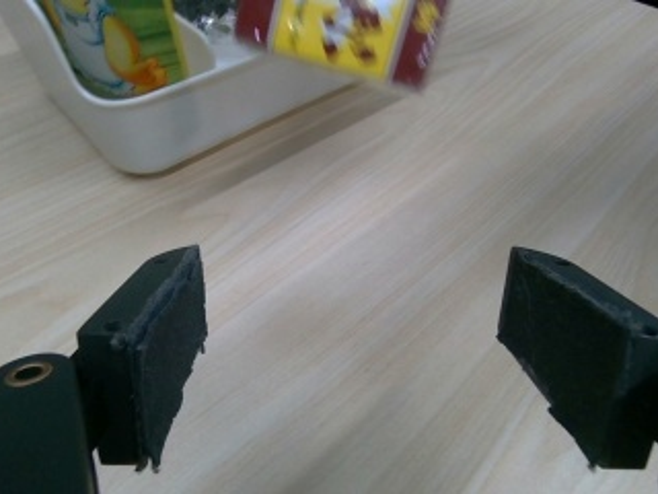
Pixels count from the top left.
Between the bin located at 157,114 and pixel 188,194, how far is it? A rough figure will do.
0.04m
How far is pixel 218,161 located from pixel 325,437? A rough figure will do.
0.16m
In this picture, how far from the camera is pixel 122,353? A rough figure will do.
0.06m
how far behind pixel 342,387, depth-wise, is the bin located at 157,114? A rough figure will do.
0.03m
